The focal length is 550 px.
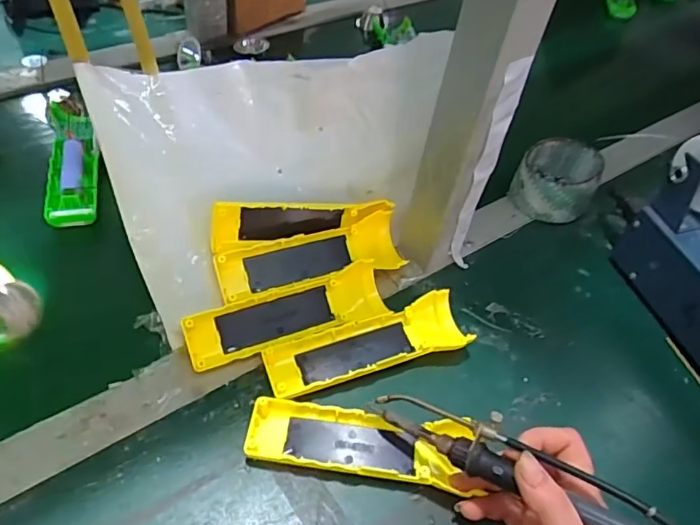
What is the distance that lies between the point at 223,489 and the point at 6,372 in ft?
0.62

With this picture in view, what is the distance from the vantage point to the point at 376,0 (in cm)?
84.3

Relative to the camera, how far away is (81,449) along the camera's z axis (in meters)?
0.38

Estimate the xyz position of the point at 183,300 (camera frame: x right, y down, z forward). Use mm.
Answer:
(-133, 31, 441)

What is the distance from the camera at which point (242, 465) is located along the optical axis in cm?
38.3

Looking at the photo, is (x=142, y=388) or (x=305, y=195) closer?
(x=142, y=388)

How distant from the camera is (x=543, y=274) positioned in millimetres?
588

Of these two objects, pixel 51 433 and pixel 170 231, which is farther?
pixel 170 231

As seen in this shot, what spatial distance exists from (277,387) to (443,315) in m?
0.16

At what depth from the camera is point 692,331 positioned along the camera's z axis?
19.98 inches

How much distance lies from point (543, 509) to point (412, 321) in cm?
19.0

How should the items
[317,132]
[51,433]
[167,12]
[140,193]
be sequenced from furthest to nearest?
[167,12], [317,132], [140,193], [51,433]

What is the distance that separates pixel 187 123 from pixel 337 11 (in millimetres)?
495

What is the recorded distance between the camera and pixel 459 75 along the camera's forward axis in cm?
37.9

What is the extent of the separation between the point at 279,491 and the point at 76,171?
14.02 inches

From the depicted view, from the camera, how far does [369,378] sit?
43.2 cm

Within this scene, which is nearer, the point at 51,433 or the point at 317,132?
the point at 51,433

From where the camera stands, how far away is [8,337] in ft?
1.36

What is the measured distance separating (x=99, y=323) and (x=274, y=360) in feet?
0.51

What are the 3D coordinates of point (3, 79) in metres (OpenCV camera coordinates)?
(-0.408, -0.216, 0.651)

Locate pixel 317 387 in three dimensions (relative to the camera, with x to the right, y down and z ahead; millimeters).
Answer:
(-24, 93, 412)

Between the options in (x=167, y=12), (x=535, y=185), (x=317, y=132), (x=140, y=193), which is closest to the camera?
(x=140, y=193)

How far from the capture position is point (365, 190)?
516 mm
